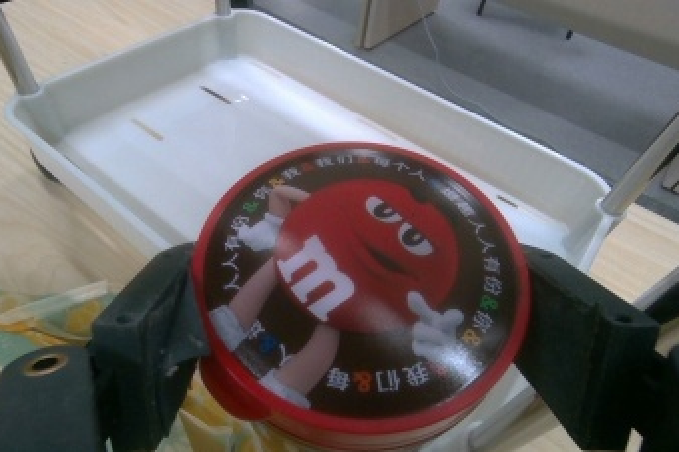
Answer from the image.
- For a two-finger grasp, how wide is the red cartoon lid, in m? Leave out the unit.
= 0.060
- What's the depth to the red cartoon lid, in m? Leave out the unit.
= 0.081
